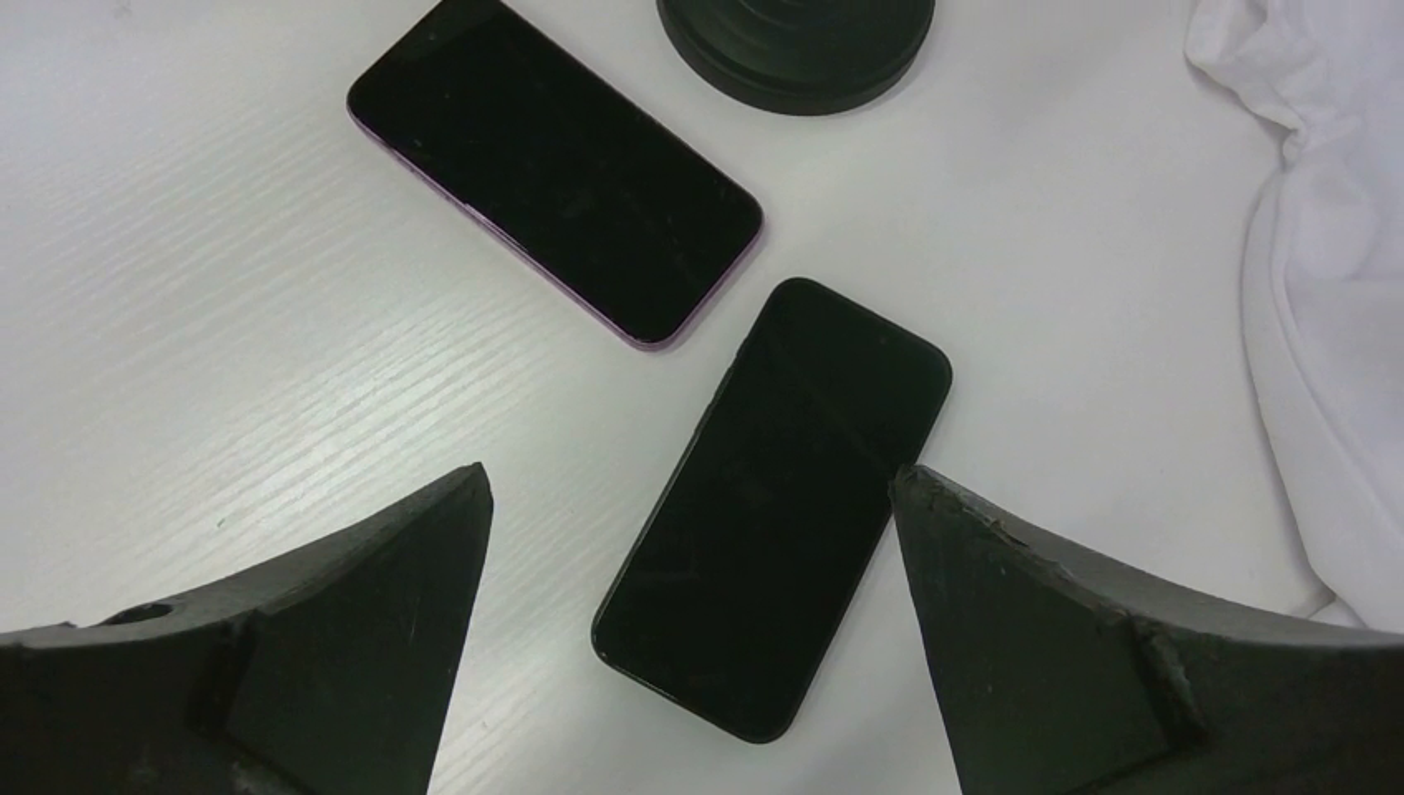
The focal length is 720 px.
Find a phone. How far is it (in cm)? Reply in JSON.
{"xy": [719, 616], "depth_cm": 22.8}
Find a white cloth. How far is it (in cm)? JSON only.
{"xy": [1303, 53], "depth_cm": 28.5}
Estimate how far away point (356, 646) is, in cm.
9.1
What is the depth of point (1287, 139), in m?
0.292
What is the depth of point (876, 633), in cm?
23.7
